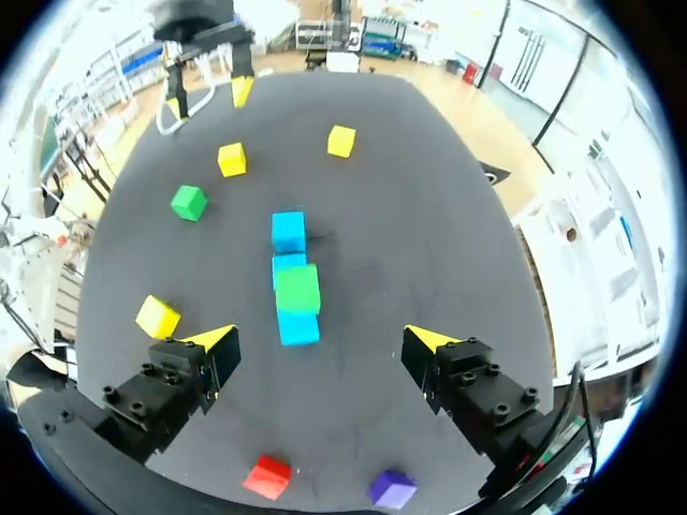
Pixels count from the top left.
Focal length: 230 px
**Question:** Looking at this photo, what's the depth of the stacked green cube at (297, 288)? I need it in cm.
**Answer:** 15 cm

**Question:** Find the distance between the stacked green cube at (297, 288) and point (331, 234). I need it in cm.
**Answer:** 10 cm

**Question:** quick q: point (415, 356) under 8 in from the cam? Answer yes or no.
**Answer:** yes

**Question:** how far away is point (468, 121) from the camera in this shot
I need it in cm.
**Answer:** 183 cm

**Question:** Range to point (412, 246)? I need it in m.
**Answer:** 0.24 m

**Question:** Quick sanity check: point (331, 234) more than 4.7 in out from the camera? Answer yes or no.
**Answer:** yes

